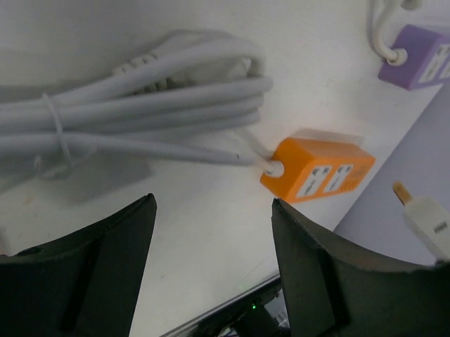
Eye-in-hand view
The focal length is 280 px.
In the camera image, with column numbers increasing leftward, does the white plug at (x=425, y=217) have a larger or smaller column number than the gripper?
Smaller.

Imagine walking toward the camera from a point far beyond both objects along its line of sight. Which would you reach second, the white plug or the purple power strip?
The white plug.

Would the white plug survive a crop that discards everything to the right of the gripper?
No.

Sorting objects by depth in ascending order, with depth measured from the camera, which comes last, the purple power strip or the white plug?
The purple power strip.

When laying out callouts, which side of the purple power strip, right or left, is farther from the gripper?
Right.

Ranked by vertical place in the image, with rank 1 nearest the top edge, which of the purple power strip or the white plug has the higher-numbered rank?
The white plug.

